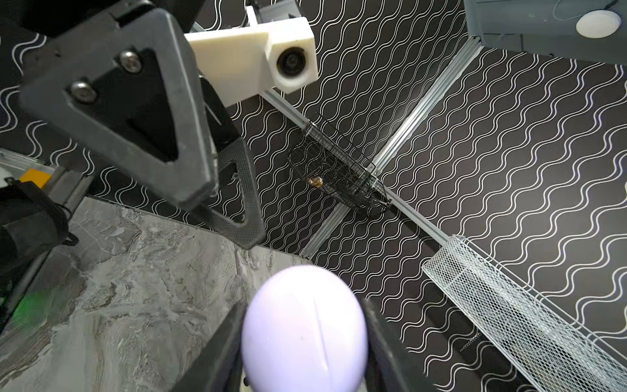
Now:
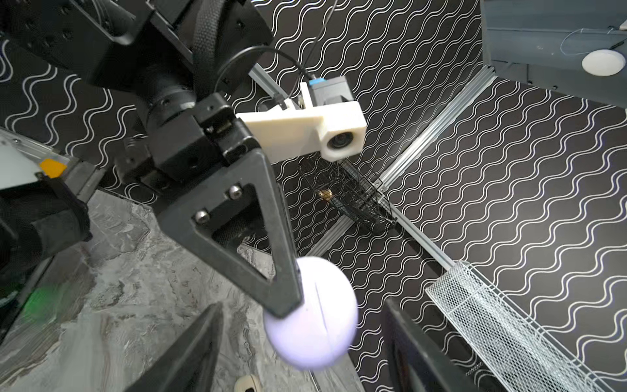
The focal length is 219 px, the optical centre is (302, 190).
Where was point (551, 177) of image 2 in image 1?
[543, 143]
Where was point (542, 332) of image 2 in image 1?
[540, 299]
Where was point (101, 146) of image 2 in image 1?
[85, 154]
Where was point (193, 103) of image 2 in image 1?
hidden
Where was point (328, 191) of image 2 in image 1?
[318, 178]
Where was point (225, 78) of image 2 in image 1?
moved
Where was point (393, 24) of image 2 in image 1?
[370, 2]
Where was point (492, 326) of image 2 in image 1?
[491, 297]
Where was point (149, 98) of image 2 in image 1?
moved
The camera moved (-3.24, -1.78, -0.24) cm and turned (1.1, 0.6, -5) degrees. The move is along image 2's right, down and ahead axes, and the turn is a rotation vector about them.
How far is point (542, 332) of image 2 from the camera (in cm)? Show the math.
In image 1: (540, 299)
Lens distortion: small, but non-square pixels can throw off triangulation
Estimated depth ≈ 47.8 cm
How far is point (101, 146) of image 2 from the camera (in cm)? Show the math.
In image 1: (85, 154)
Lens distortion: small
Corrected for the turn = (85, 154) rotated by (-1.1, -0.6, 5) degrees = (85, 139)
Parallax in x = 85 - 101 = -16 px
Pixels from centre = 85 - 302 = -217 px
Depth = (focal length · move right - pixels from centre · move ahead) / parallax = (219 · (-3.24) - (-217) · (-0.24)) / (-16) = (-709.56 - 52.08) / (-16) = -761.64 / (-16) = 47.6 cm
